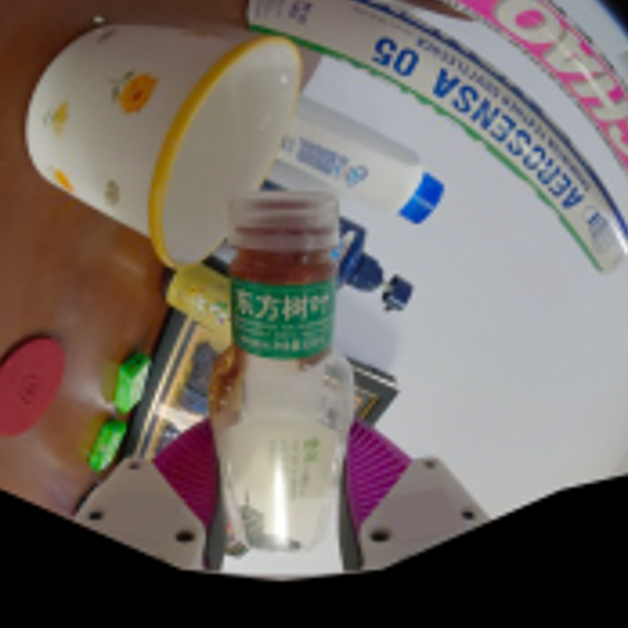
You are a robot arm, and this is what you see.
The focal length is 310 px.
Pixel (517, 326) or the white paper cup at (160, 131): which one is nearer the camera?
The white paper cup at (160, 131).
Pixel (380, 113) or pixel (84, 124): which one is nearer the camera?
Pixel (84, 124).
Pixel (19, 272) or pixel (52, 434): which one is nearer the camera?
Pixel (19, 272).
